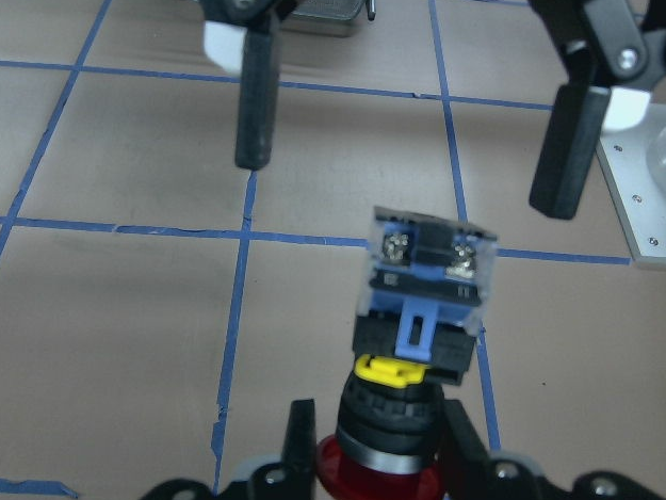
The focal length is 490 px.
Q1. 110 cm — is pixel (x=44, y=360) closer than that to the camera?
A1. yes

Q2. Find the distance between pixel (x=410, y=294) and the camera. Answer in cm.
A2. 11.7

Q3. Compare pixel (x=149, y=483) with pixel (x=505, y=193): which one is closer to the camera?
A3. pixel (x=149, y=483)

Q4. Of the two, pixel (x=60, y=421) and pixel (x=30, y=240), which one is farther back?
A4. pixel (x=30, y=240)

